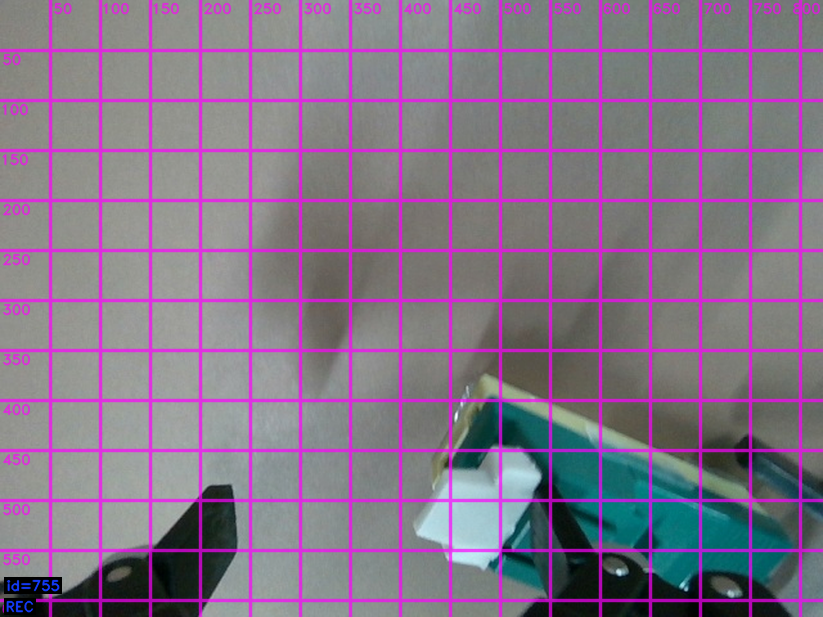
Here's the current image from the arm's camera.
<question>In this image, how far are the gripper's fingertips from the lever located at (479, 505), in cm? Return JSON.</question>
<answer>{"estimate_cm": 3.4}</answer>
